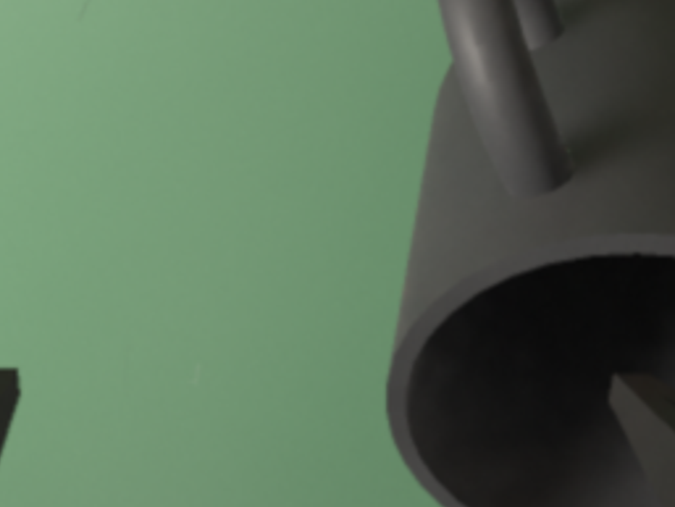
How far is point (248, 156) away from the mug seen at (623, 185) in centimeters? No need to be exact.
12cm
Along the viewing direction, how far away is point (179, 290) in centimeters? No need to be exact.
26cm
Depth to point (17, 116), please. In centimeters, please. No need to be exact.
23cm
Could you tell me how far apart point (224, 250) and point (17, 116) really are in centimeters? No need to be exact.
6cm
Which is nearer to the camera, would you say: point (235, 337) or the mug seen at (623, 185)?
the mug seen at (623, 185)
